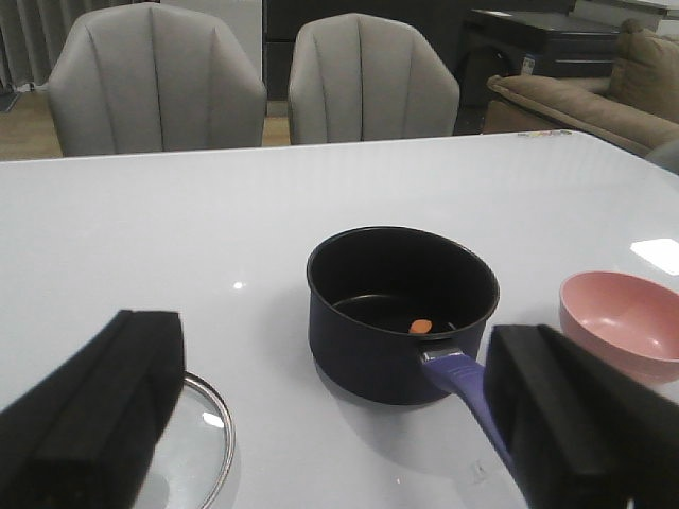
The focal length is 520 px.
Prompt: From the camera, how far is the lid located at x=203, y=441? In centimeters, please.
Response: Somewhere near 40.5 cm.

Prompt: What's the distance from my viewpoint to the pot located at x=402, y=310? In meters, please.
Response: Its depth is about 0.552 m.

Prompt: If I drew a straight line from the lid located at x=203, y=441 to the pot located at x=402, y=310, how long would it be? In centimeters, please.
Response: 24.0 cm or so.

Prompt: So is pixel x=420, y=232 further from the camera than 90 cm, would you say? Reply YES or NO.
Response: NO

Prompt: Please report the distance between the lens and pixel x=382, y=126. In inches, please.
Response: I'd estimate 57.6 in.

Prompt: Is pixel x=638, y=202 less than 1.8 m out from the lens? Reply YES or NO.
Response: YES

